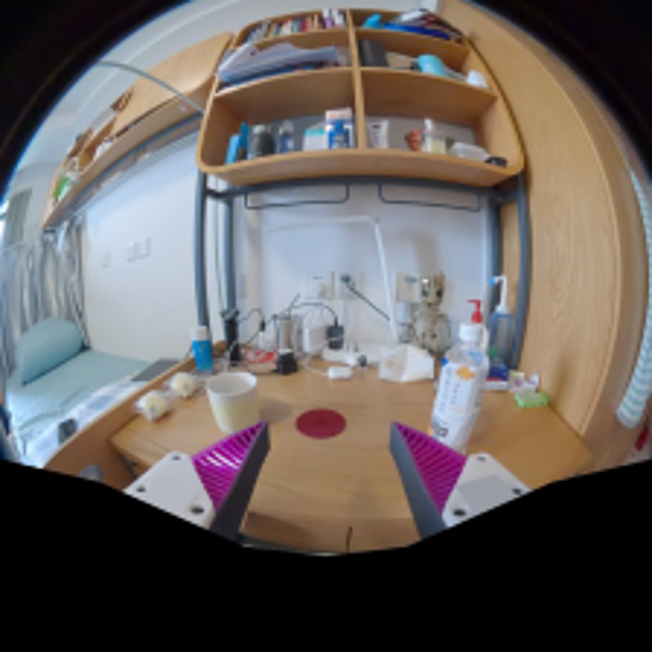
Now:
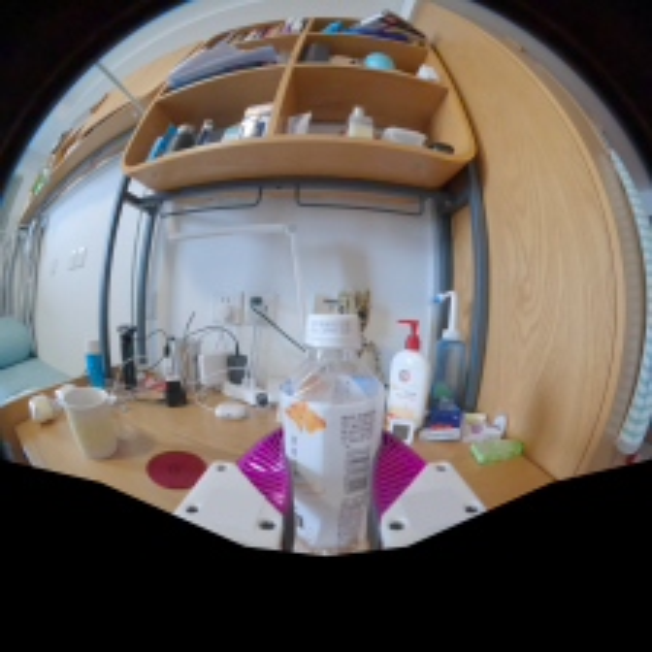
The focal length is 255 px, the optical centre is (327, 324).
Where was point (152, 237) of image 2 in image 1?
[234, 226]
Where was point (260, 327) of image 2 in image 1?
[350, 300]
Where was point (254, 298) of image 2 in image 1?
[344, 276]
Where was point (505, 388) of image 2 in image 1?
[539, 354]
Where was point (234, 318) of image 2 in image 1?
[326, 293]
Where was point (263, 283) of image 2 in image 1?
[350, 263]
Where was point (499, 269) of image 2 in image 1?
[538, 262]
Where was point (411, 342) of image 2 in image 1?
[476, 316]
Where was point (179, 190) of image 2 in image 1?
[264, 185]
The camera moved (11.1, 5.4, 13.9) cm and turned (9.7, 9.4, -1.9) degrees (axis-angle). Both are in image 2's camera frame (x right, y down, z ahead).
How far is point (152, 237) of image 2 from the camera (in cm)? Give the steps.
Same point in image 1: (234, 226)
Lens distortion: too large to triangulate
Depth ≈ 60.2 cm
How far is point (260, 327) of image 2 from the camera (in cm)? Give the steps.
Same point in image 1: (350, 300)
Lens distortion: small
With the camera's turn undone = (350, 300) rotated by (-9.7, -9.4, 1.9) degrees = (308, 343)
Disparity in x = 308 - 260 = 48 px
Pixels from centre = 308 - 327 = -19 px
Depth = (focal length · move right - pixels from centre · move ahead) / disparity = (255 · 11.1 - (-19) · 13.9) / 48 = (2830.5 - (-264.1)) / 48 = 3094.6 / 48 = 64.5 cm
